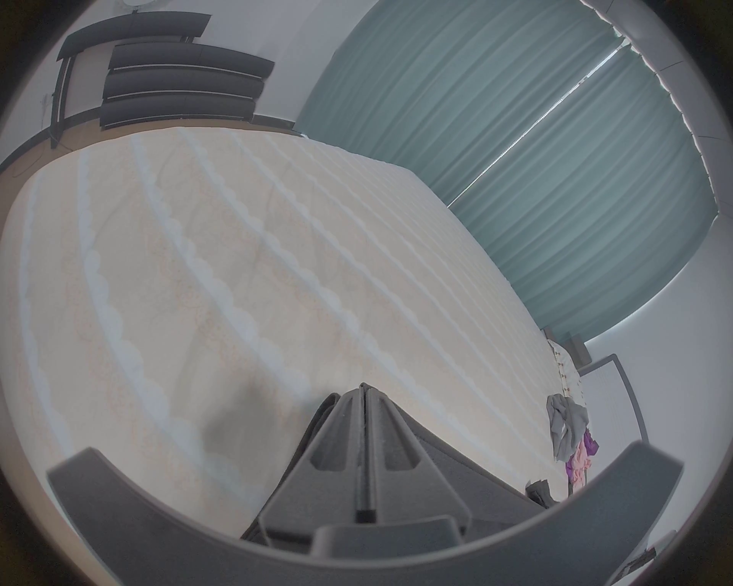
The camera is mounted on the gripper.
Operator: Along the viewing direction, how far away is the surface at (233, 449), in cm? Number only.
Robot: 8.4
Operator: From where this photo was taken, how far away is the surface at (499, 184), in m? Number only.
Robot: 1.116
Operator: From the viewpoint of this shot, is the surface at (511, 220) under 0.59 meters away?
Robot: No.
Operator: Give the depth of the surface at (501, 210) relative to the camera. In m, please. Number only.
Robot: 1.182
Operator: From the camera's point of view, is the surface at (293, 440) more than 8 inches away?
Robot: No.
